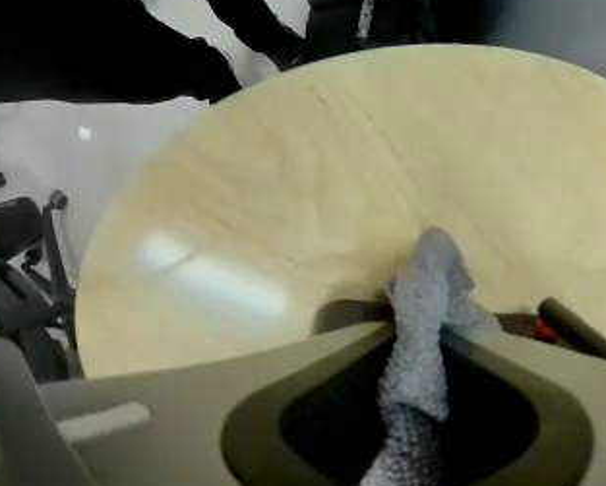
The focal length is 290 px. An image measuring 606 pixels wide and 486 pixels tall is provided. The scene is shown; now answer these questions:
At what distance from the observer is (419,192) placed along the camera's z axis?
4.65 inches

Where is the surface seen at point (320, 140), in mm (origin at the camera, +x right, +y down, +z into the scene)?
(6, -42, 119)

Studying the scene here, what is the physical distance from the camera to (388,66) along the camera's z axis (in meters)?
0.101

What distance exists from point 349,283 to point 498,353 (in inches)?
3.08

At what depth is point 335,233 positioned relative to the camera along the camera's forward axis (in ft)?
0.436

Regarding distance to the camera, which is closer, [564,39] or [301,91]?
[301,91]

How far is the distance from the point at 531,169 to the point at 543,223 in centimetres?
3.0

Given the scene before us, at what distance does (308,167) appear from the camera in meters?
0.124

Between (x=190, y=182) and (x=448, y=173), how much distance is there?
11.6 centimetres

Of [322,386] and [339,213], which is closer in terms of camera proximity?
[322,386]

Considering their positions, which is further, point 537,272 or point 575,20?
point 575,20

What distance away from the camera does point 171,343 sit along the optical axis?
179 mm

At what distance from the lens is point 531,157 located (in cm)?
10.1

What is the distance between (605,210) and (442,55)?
0.124 m

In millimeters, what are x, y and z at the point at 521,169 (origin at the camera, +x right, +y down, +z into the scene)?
(97, -31, 104)

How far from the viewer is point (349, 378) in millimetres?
83

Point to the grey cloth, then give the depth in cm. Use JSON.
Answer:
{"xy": [413, 421], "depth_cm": 8.8}

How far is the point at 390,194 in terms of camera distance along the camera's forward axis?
0.121 m
